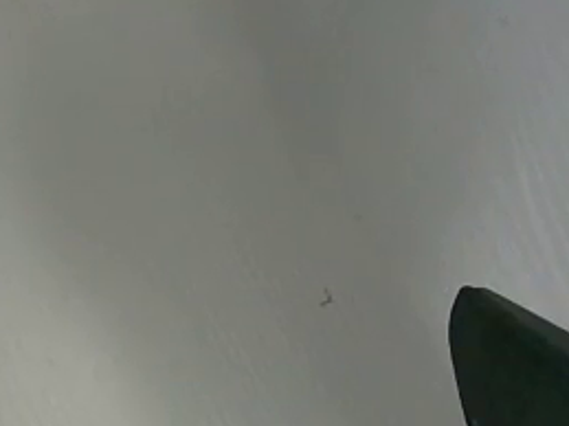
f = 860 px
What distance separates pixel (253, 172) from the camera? 0.279 metres.
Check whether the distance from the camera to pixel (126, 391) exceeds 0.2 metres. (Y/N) Y.
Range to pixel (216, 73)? 0.276 metres.
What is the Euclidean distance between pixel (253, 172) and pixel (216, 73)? 0.034 metres.
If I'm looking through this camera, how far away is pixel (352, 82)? 0.276 metres.
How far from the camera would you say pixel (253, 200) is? 0.280 metres.
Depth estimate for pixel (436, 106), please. 0.276 metres.
